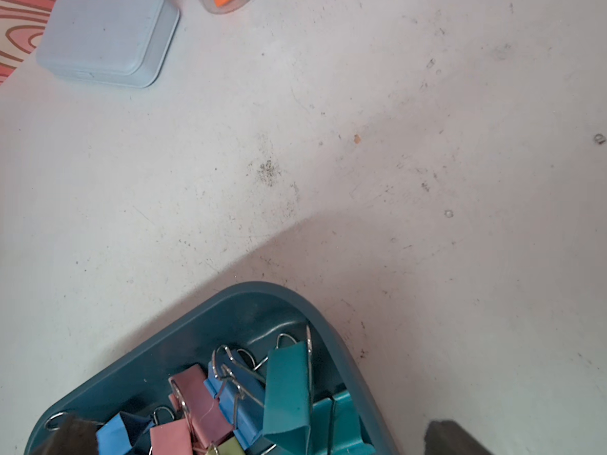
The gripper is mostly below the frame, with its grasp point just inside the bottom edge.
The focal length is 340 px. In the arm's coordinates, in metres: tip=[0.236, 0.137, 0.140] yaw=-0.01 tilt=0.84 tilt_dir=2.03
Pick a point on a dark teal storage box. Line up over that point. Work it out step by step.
Dark teal storage box: at (254, 311)
Going straight down, the gripper lands at: (368, 390)
Gap right in the picture ~ -0.059 m
Gap up in the picture ~ 0.042 m
Picture right, in the arm's axes = (cos(yaw), sin(yaw)) = (cos(-0.01), sin(-0.01)) = (1.000, -0.010)
Picture up, in the arm's axes = (-sin(yaw), cos(yaw)) = (0.010, 1.000)
Move = gap right * picture right + gap up * picture up = -0.059 * (1.000, -0.010) + 0.042 * (0.010, 1.000) = (-0.059, 0.043) m
New position = tip + move = (0.236, 0.137) + (-0.059, 0.043) = (0.177, 0.180) m
Distance to move = sqrt((-0.059)**2 + 0.043**2) = 0.073 m
Lined up to begin with (within 0.02 m)? 0.073 >= 0.02, so no
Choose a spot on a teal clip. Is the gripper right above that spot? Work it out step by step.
Teal clip: at (343, 421)
Going straight down, the gripper lands at: (368, 390)
Gap right in the picture ~ -0.012 m
Gap up in the picture ~ -0.014 m
Picture right, in the arm's axes = (cos(yaw), sin(yaw)) = (cos(-0.01), sin(-0.01)) = (1.000, -0.010)
Picture up, in the arm's axes = (-sin(yaw), cos(yaw)) = (0.010, 1.000)
Move = gap right * picture right + gap up * picture up = -0.012 * (1.000, -0.010) + (-0.014) * (0.010, 1.000) = (-0.012, -0.014) m
New position = tip + move = (0.236, 0.137) + (-0.012, -0.014) = (0.224, 0.123) m
Distance to move = sqrt((-0.012)**2 + (-0.014)**2) = 0.018 m
Lined up (within 0.02 m)? 0.018 < 0.02, so yes
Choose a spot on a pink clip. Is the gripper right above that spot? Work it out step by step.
Pink clip: at (213, 430)
Going straight down, the gripper lands at: (368, 390)
Gap right in the picture ~ -0.099 m
Gap up in the picture ~ -0.028 m
Picture right, in the arm's axes = (cos(yaw), sin(yaw)) = (cos(-0.01), sin(-0.01)) = (1.000, -0.010)
Picture up, in the arm's axes = (-sin(yaw), cos(yaw)) = (0.010, 1.000)
Move = gap right * picture right + gap up * picture up = -0.099 * (1.000, -0.010) + (-0.028) * (0.010, 1.000) = (-0.099, -0.027) m
New position = tip + move = (0.236, 0.137) + (-0.099, -0.027) = (0.137, 0.110) m
Distance to move = sqrt((-0.099)**2 + (-0.027)**2) = 0.103 m
Lined up (within 0.02 m)? 0.103 >= 0.02, so no
